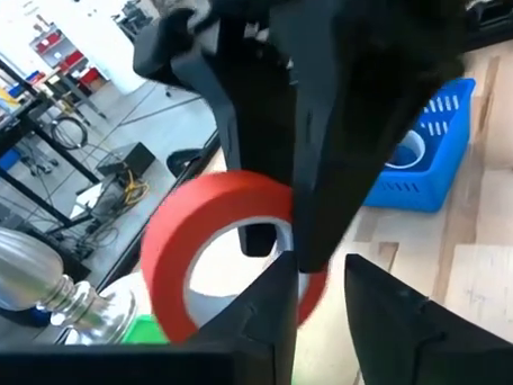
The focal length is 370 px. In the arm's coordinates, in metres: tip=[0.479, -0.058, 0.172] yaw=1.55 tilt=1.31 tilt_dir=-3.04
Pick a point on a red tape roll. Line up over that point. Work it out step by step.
Red tape roll: pixel (225, 197)
Where the gripper would land: (321, 268)
Offset right in the image ≈ -0.014 m
Offset up in the image ≈ 0.005 m
Image right, in the arm's axes = (cos(yaw), sin(yaw)) = (cos(1.55), sin(1.55)) = (0.021, 1.000)
Image up, in the arm's axes = (-sin(yaw), cos(yaw)) = (-1.000, 0.021)
Move = offset right × image right + offset up × image up = -0.014 × (0.021, 1.000) + 0.005 × (-1.000, 0.021) = (-0.005, -0.014) m
Target = tip + move = (0.479, -0.058) + (-0.005, -0.014) = (0.474, -0.072) m
Distance to move = √((-0.005)² + (-0.014)²) = 0.015 m
Lined up to begin with (within 0.02 m)? 0.015 < 0.02, so yes
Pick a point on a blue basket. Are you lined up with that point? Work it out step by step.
Blue basket: pixel (408, 189)
Where the gripper would land: (321, 268)
Offset right in the image ≈ 0.043 m
Offset up in the image ≈ 0.161 m
Image right, in the arm's axes = (cos(yaw), sin(yaw)) = (cos(1.55), sin(1.55)) = (0.021, 1.000)
Image up, in the arm's axes = (-sin(yaw), cos(yaw)) = (-1.000, 0.021)
Move = offset right × image right + offset up × image up = 0.043 × (0.021, 1.000) + 0.161 × (-1.000, 0.021) = (-0.160, 0.046) m
Target = tip + move = (0.479, -0.058) + (-0.160, 0.046) = (0.319, -0.012) m
Distance to move = √((-0.160)² + 0.046²) = 0.166 m
Lined up (within 0.02 m)? 0.166 ≥ 0.02, so no
